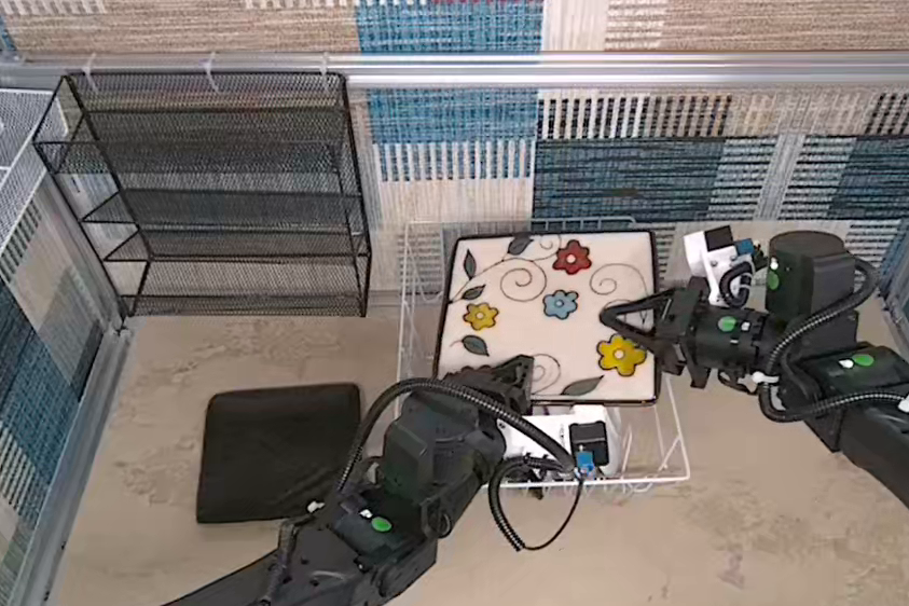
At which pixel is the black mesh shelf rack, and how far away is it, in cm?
(211, 193), 111.7 cm
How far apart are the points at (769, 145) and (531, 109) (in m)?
0.325
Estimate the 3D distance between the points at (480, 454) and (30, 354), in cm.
69.6
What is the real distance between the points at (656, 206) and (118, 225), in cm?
75.7
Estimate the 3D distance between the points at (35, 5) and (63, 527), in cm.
61.0
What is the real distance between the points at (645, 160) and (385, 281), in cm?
41.8
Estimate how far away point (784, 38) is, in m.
0.964
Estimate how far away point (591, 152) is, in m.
1.090
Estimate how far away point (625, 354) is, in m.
0.766
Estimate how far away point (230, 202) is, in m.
1.136
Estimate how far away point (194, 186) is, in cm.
111.8
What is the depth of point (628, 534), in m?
0.992
